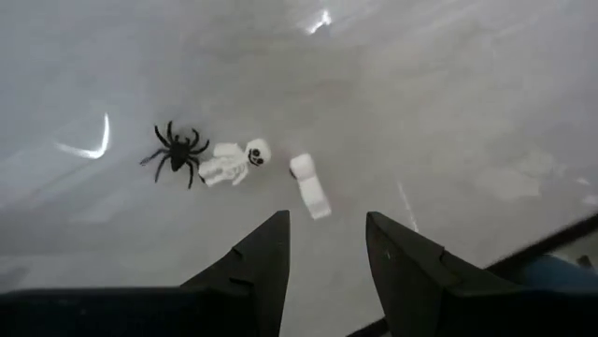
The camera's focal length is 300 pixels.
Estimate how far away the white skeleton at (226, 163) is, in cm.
14.0
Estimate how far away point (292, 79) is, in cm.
14.1
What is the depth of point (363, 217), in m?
0.186
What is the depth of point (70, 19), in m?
0.116
